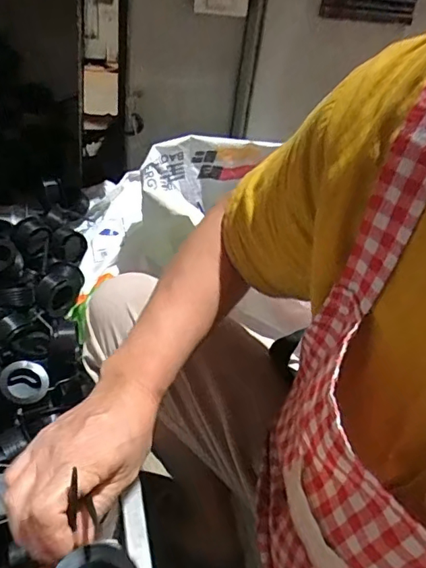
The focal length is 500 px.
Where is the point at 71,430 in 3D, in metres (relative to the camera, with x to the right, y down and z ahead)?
(-0.097, 0.101, 0.342)

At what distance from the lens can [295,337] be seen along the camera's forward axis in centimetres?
53.3

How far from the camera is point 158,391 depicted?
38.3 cm

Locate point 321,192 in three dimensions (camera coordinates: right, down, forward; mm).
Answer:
(63, -53, 296)

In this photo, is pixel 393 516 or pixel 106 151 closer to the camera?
pixel 393 516

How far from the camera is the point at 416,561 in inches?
8.95

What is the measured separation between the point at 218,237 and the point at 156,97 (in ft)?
2.218

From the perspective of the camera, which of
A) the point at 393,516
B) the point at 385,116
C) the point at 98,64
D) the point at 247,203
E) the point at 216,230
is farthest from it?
the point at 98,64

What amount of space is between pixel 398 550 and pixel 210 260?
0.844ft

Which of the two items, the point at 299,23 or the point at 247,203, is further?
the point at 299,23

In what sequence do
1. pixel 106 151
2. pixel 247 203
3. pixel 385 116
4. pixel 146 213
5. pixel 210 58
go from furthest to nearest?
pixel 106 151
pixel 210 58
pixel 146 213
pixel 247 203
pixel 385 116

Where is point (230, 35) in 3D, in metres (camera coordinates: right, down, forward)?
(0.035, -0.514, 1.048)

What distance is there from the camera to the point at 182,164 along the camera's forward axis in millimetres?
836

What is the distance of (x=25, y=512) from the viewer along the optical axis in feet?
1.031

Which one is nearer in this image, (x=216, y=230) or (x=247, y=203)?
(x=247, y=203)

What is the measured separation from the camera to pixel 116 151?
1464mm

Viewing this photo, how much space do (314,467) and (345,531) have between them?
0.038m

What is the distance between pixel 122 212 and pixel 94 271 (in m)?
0.136

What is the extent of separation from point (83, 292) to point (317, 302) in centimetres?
53.0

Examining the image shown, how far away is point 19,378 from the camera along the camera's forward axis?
0.635 meters

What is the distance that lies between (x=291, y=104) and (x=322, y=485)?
760 mm

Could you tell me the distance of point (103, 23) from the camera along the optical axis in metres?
2.561

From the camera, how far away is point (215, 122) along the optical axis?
3.781 ft
